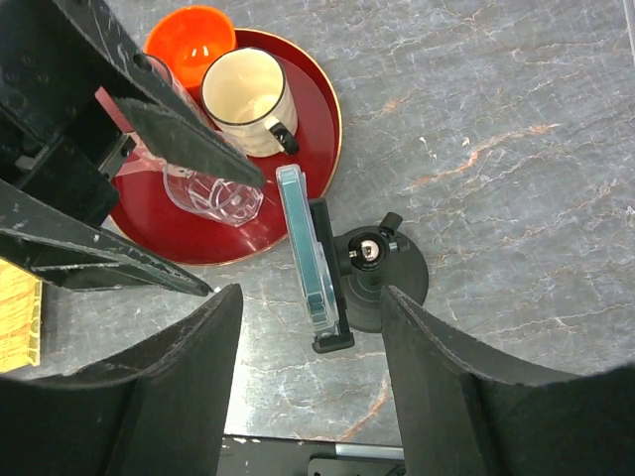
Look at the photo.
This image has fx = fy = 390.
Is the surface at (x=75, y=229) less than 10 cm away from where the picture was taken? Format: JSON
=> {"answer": false}
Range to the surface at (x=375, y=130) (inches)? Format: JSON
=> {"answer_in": 17.8}
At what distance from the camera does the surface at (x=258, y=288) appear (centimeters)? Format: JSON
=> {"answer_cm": 43.1}
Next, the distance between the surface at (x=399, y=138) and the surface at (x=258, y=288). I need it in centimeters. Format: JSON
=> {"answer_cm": 23.4}
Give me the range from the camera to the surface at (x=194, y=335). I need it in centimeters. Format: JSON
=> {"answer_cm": 9.4}
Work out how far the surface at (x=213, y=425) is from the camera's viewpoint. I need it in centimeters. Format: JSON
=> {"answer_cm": 10.5}
